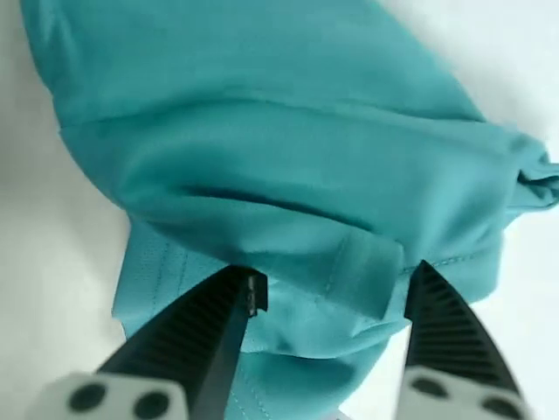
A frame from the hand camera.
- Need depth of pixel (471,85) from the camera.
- 148 millimetres from the camera.
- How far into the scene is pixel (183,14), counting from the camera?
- Roughly 128 millimetres.
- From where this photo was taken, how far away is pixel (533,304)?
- About 189 millimetres from the camera.
